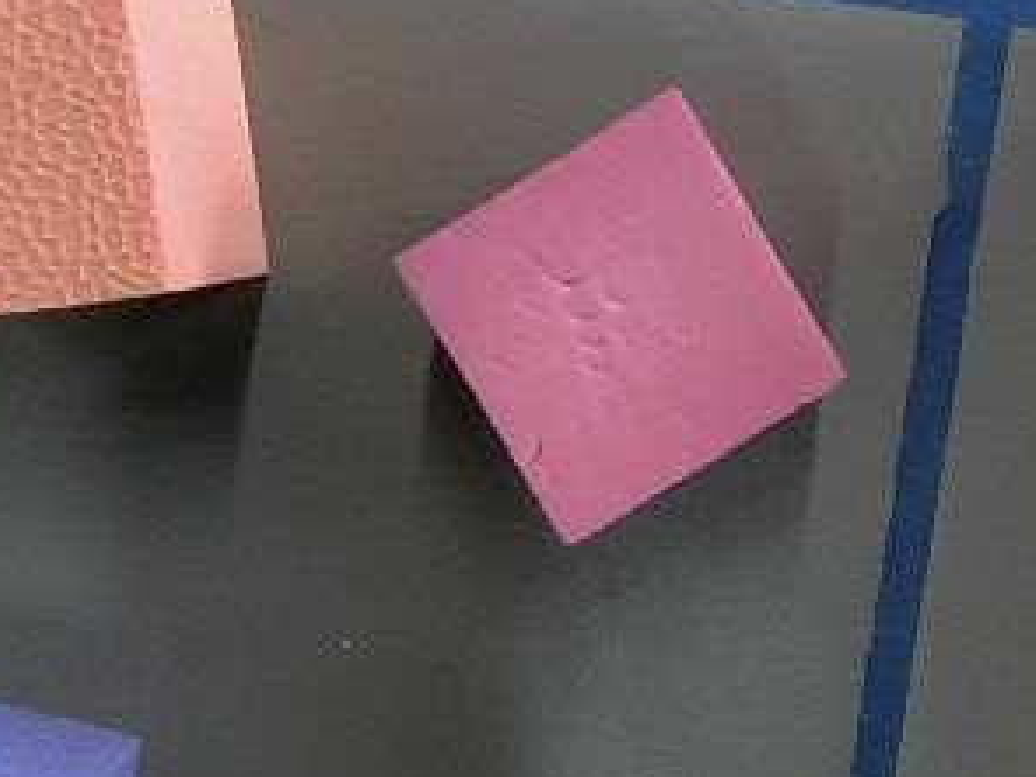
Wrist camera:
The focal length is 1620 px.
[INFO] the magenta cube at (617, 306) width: 5.9cm.
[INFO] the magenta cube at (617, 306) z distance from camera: 29.0cm.
